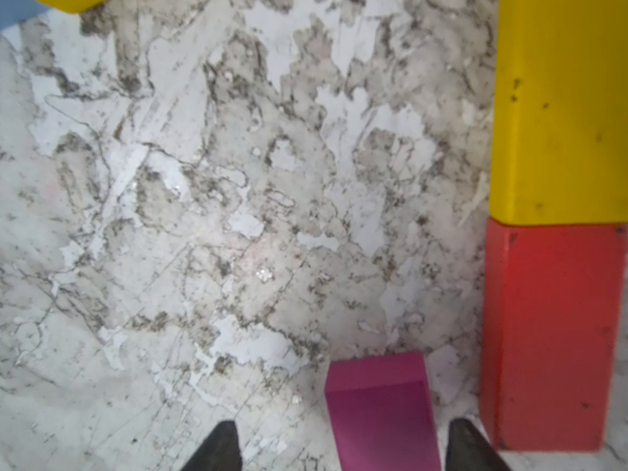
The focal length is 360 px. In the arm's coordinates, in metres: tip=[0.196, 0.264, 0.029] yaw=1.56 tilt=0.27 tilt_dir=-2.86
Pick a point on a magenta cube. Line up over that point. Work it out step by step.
Magenta cube: at (381, 420)
Going straight down, the gripper lands at: (338, 416)
Error right in the image ≈ 0.012 m
Error up in the image ≈ -0.001 m
Image right, in the arm's axes = (cos(yaw), sin(yaw)) = (cos(1.56), sin(1.56)) = (0.011, 1.000)
Image up, in the arm's axes = (-sin(yaw), cos(yaw)) = (-1.000, 0.011)
Move = error right × image right + error up × image up = 0.012 × (0.011, 1.000) + (-0.001) × (-1.000, 0.011) = (0.001, 0.012) m
Goal = tip + move = (0.196, 0.264) + (0.001, 0.012) = (0.197, 0.276) m
Length of the move = √(0.001² + 0.012²) = 0.012 m
Lined up already (within 0.02 m)? 0.012 < 0.02, so yes
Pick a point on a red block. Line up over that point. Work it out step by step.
Red block: at (553, 330)
Going straight down, the gripper lands at: (338, 416)
Error right in the image ≈ 0.055 m
Error up in the image ≈ 0.029 m
Image right, in the arm's axes = (cos(yaw), sin(yaw)) = (cos(1.56), sin(1.56)) = (0.011, 1.000)
Image up, in the arm's axes = (-sin(yaw), cos(yaw)) = (-1.000, 0.011)
Move = error right × image right + error up × image up = 0.055 × (0.011, 1.000) + 0.029 × (-1.000, 0.011) = (-0.028, 0.055) m
Goal = tip + move = (0.196, 0.264) + (-0.028, 0.055) = (0.168, 0.319) m
Length of the move = √((-0.028)² + 0.055²) = 0.062 m
Lined up already (within 0.02 m)? 0.062 ≥ 0.02, so no
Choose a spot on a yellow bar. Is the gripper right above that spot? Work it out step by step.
Yellow bar: at (574, 68)
Going straight down, the gripper lands at: (338, 416)
Error right in the image ≈ 0.051 m
Error up in the image ≈ 0.087 m
Image right, in the arm's axes = (cos(yaw), sin(yaw)) = (cos(1.56), sin(1.56)) = (0.011, 1.000)
Image up, in the arm's axes = (-sin(yaw), cos(yaw)) = (-1.000, 0.011)
Move = error right × image right + error up × image up = 0.051 × (0.011, 1.000) + 0.087 × (-1.000, 0.011) = (-0.086, 0.052) m
Goal = tip + move = (0.196, 0.264) + (-0.086, 0.052) = (0.110, 0.316) m
Length of the move = √((-0.086)² + 0.052²) = 0.100 m
Lined up (within 0.02 m)? 0.100 ≥ 0.02, so no
